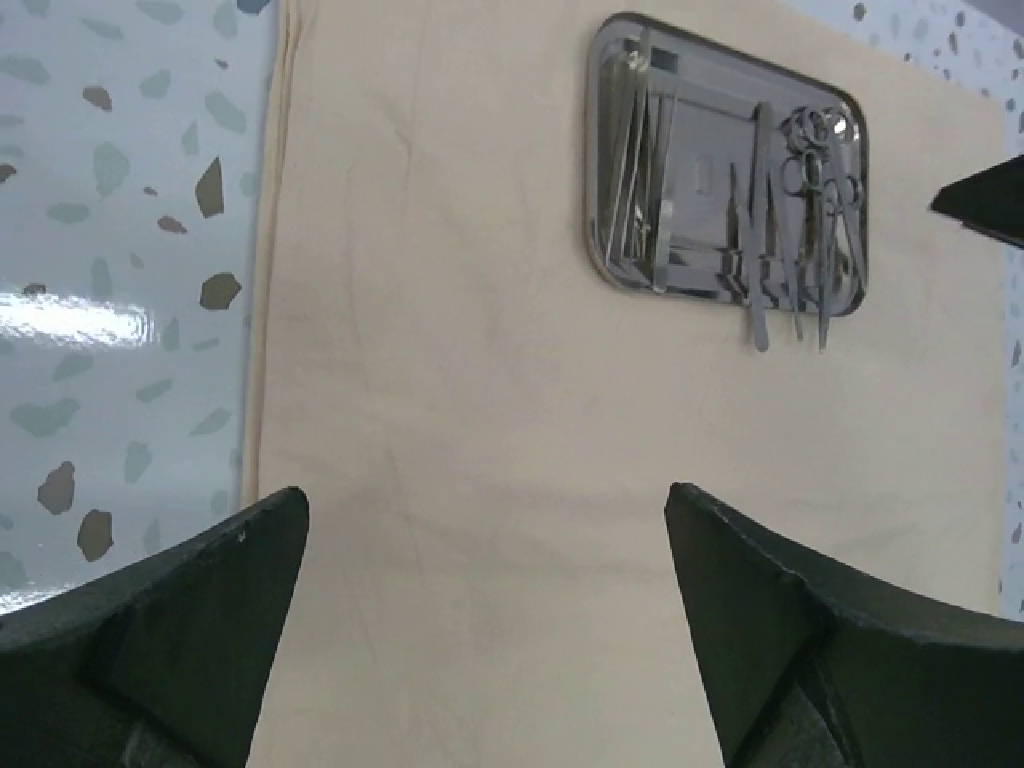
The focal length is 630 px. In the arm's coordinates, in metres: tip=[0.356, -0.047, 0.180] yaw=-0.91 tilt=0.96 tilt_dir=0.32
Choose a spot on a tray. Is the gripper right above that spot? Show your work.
Tray: pixel (720, 84)
Spot straight below the gripper: (349, 450)
Gap right in the image ≈ 0.229 m
Gap up in the image ≈ 0.232 m
Image right, in the arm's axes = (cos(yaw), sin(yaw)) = (cos(-0.91), sin(-0.91)) = (0.614, -0.790)
Image up, in the arm's axes = (-sin(yaw), cos(yaw)) = (0.790, 0.614)
Move = gap right * image right + gap up * image up = 0.229 * (0.614, -0.790) + 0.232 * (0.790, 0.614) = (0.324, -0.038) m
Goal = tip + move = (0.356, -0.047) + (0.324, -0.038) = (0.680, -0.085) m
Distance to move = sqrt(0.324^2 + (-0.038)^2) = 0.326 m
Lined up (within 0.02 m)? 0.326 >= 0.02, so no
